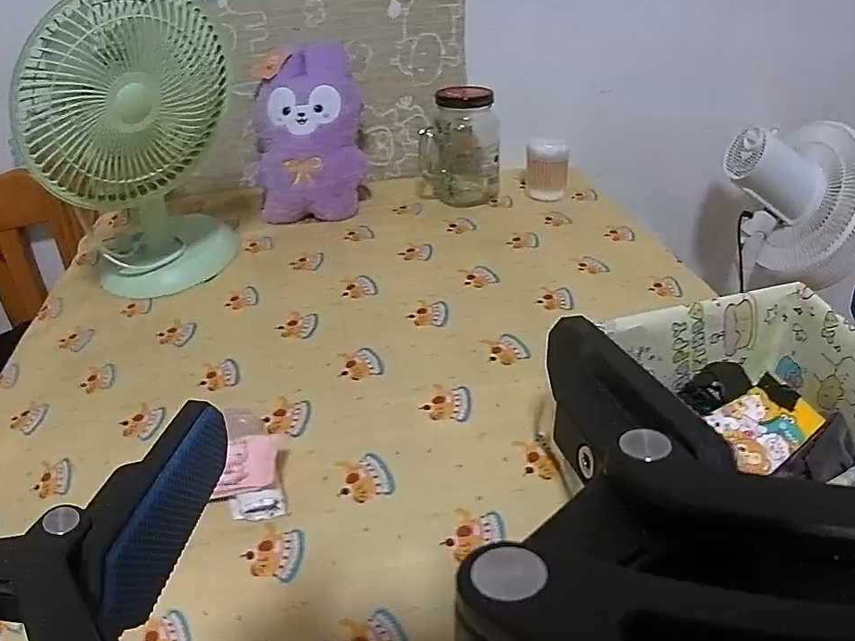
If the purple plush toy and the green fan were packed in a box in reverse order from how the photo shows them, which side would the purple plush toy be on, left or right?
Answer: Left
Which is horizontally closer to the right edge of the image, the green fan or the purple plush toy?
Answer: The purple plush toy
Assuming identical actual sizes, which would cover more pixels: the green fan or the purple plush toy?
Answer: The green fan
